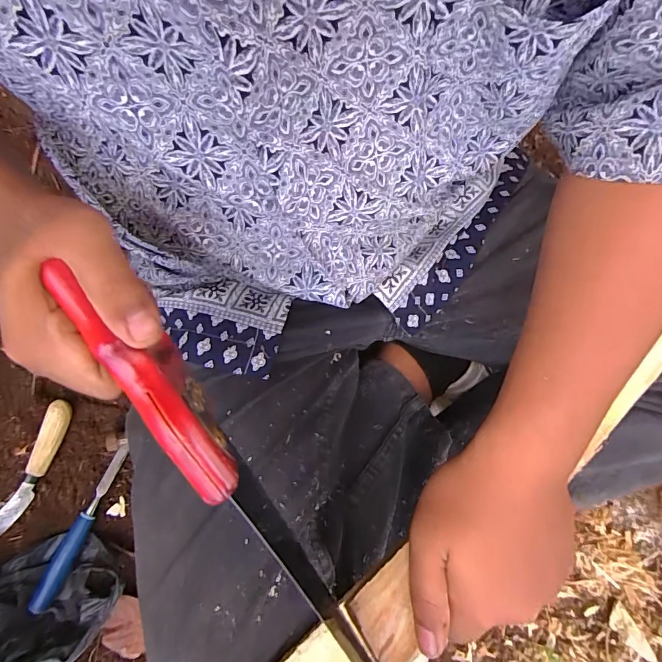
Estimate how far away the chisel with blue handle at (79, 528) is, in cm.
50.6
